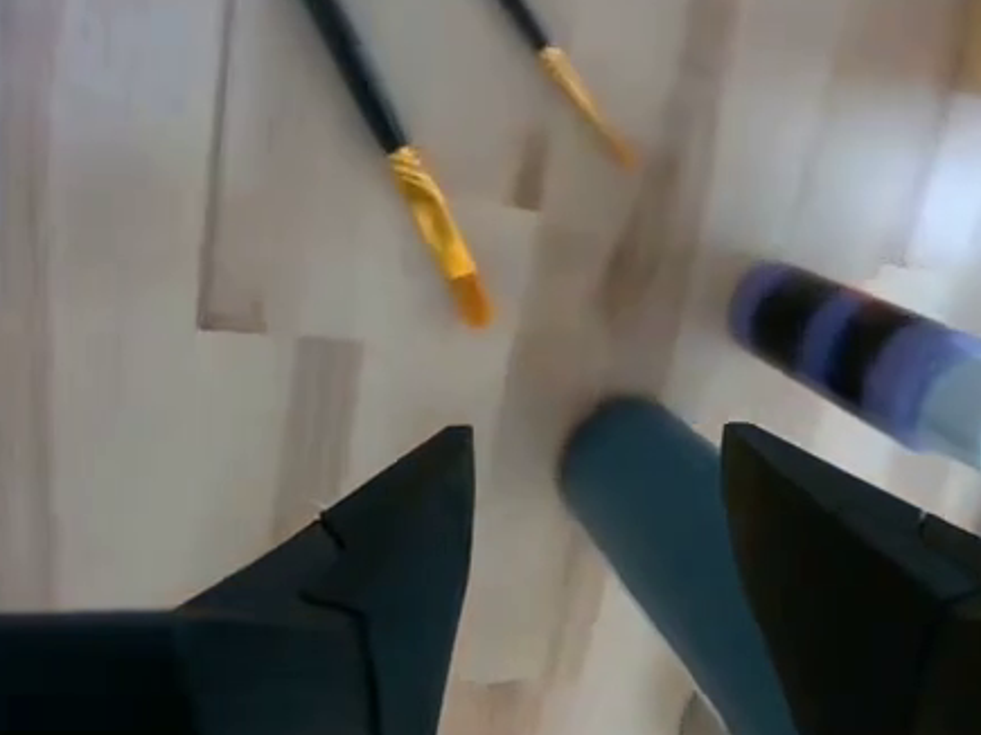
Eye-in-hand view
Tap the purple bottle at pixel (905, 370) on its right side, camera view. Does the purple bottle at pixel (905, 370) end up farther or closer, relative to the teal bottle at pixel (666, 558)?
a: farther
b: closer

b

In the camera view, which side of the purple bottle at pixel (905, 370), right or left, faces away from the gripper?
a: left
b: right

b

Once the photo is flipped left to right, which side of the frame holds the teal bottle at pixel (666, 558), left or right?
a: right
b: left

b

